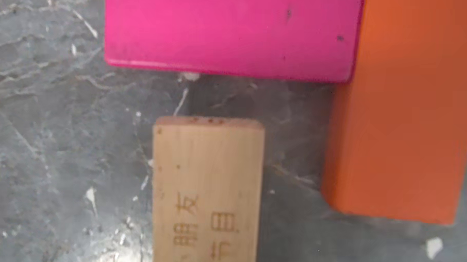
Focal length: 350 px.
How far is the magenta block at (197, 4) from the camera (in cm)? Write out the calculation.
True span ≈ 6.1 cm
Endpoints: (106, 0), (360, 13)
Apparent span = sqrt((360 - 106)^2 + (13 - 0)^2) = 254 px
Depth = focal length * true span / apparent span = 350 * 6.1 / 254 = 8.4 cm
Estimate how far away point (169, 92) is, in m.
0.102
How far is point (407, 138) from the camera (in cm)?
8.7
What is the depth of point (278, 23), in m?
0.083
